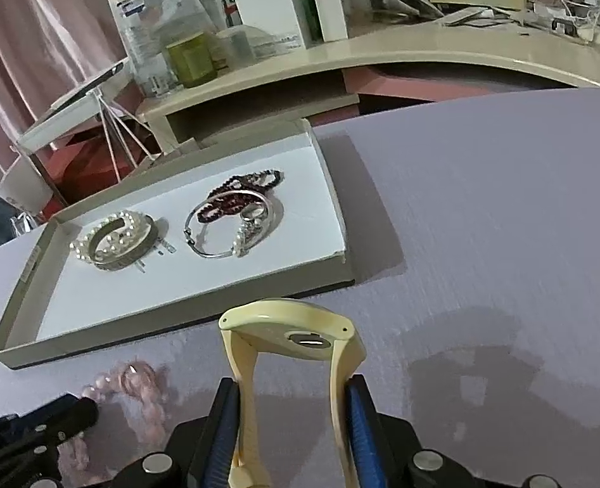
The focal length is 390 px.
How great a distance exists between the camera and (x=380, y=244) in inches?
9.85

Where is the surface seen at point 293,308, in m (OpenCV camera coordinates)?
(-0.002, 0.020, 0.123)

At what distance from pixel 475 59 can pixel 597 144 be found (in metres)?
0.319

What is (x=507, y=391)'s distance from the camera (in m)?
0.159

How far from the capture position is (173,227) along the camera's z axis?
330mm

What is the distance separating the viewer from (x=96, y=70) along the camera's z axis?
871 millimetres

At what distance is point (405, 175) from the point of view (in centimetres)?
29.9

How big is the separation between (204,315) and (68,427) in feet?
0.358

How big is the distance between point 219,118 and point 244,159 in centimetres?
41.7

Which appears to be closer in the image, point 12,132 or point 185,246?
point 185,246

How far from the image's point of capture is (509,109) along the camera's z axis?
0.344m

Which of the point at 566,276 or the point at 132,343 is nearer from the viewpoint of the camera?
the point at 566,276

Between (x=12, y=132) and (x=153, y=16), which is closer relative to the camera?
(x=153, y=16)

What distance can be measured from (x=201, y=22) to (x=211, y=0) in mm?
52

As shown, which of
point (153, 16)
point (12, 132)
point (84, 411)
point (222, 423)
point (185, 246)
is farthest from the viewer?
point (12, 132)

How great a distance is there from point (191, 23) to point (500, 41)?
0.566 meters

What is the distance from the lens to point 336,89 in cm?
72.2

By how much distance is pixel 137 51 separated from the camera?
0.626 m

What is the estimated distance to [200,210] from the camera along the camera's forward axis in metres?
0.330

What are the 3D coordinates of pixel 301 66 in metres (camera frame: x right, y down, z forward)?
(0.003, -0.308, 0.630)

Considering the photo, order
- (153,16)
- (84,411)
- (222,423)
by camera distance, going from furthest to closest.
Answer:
1. (153,16)
2. (84,411)
3. (222,423)

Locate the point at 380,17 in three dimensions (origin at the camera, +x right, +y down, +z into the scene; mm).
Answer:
(177, -509, 754)

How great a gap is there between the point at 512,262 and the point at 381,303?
8.6cm
